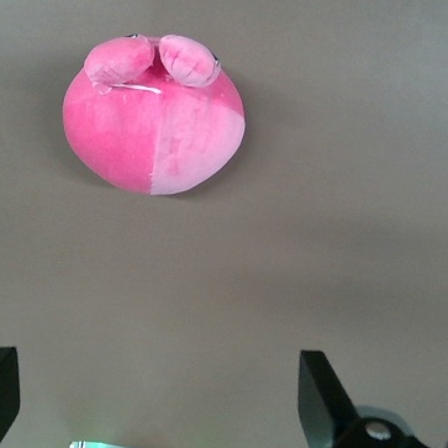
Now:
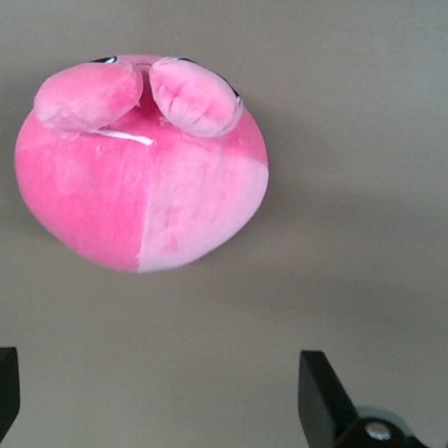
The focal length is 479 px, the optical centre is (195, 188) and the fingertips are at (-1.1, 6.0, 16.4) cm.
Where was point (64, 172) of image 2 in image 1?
[101, 115]
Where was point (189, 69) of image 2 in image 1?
[184, 41]
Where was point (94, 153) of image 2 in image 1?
[122, 101]
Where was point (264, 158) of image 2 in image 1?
[241, 110]
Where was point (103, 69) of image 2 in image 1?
[129, 41]
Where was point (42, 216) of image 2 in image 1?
[83, 152]
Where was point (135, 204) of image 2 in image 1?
[149, 135]
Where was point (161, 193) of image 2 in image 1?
[166, 127]
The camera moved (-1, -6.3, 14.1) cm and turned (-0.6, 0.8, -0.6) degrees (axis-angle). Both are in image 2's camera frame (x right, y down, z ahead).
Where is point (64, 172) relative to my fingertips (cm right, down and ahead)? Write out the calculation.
In image 1: (101, 115)
Lens distortion: small
Without the rotation = (101, 115) rotated by (0.6, -0.8, 0.6) degrees = (95, 109)
Parallax in y = 109 - 172 = -63 px
Pixels from centre = 109 - 188 = -79 px
Depth = (focal length · move down - pixels from centre · move ahead) / parallax = (479 · (-6.3) - (-79) · 14.1) / (-63) = (-3017.7 - (-1113.9)) / (-63) = -1903.8 / (-63) = 30.2 cm
Right of the camera = (x - centre x) · depth / focal length = (64 - 195) · 30.2 / 479 = -8.3 cm
Down from the camera = (y - centre y) · depth / focal length = (172 - 188) · 30.2 / 479 = -1.0 cm
From the fingertips = (right, down, depth) - fingertips = (-8.3, -1.0, 30.2) - (-1.1, 6.0, 16.4) = (-7.2, -7.0, 13.8) cm
Is that point where the fingertips would close? no
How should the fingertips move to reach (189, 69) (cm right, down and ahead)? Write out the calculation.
In image 1: (184, 41)
Lens distortion: small
Without the rotation = (184, 41) rotated by (0.6, -0.8, 0.6) degrees = (179, 35)
Parallax in y = 35 - 69 = -34 px
Pixels from centre = 35 - 188 = -153 px
Depth = (focal length · move down - pixels from centre · move ahead) / parallax = (479 · (-6.3) - (-153) · 14.1) / (-34) = (-3017.7 - (-2157.3)) / (-34) = -860.4 / (-34) = 25.3 cm
Right of the camera = (x - centre x) · depth / focal length = (189 - 195) · 25.3 / 479 = -0.3 cm
Down from the camera = (y - centre y) · depth / focal length = (69 - 188) · 25.3 / 479 = -6.3 cm
From the fingertips = (right, down, depth) - fingertips = (-0.3, -6.3, 25.3) - (-1.1, 6.0, 16.4) = (0.8, -12.3, 8.9) cm
Is that point where the fingertips would close? no
